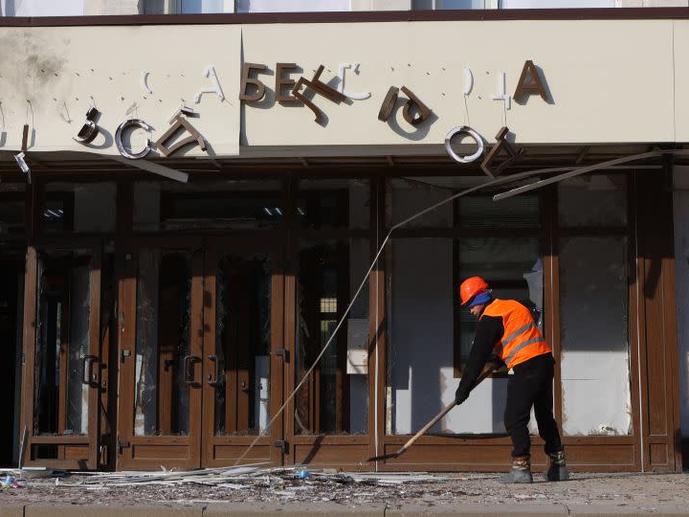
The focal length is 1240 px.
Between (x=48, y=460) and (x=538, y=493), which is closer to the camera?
(x=538, y=493)

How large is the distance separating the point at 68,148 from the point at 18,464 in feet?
10.9

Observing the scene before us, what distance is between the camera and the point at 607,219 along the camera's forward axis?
37.6 feet

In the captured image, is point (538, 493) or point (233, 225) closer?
point (538, 493)

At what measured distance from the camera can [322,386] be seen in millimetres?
11533

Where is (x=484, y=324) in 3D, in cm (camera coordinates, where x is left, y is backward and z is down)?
(-114, -1002, 53)

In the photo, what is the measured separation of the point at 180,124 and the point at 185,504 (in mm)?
3335

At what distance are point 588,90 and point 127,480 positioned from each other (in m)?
5.01

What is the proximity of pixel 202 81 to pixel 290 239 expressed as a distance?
1.85 metres

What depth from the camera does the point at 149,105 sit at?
10.5m

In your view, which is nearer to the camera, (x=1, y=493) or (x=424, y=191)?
(x=1, y=493)

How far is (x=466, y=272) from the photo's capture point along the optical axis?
38.1 feet

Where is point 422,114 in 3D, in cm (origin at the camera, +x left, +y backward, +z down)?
(-64, -1024, -119)

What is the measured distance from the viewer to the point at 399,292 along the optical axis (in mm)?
11631

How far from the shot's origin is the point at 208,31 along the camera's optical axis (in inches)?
412

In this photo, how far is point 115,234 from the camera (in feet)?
38.7

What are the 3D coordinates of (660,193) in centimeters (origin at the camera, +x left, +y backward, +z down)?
(-289, -1128, -59)

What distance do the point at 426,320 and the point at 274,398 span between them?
1595 millimetres

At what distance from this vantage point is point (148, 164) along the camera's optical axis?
1071 centimetres

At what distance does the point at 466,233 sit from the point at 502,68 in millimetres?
1893

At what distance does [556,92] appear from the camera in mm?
10192
